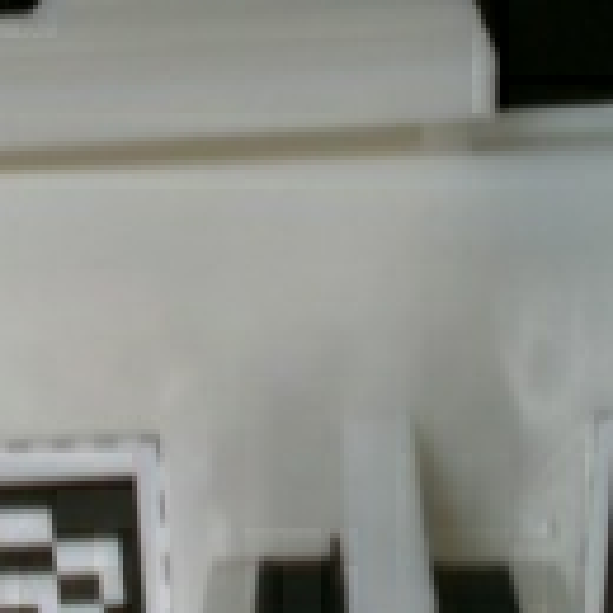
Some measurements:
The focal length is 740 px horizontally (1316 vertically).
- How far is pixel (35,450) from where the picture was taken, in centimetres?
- 10.9 cm, roughly.
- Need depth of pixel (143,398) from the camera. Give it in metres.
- About 0.107 m from the camera.
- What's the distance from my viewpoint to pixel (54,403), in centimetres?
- 10.7 cm.
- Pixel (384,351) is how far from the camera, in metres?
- I'd say 0.105 m.
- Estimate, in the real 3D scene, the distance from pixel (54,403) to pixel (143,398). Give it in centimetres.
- roughly 1.3 cm
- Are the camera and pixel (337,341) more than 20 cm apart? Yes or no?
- no
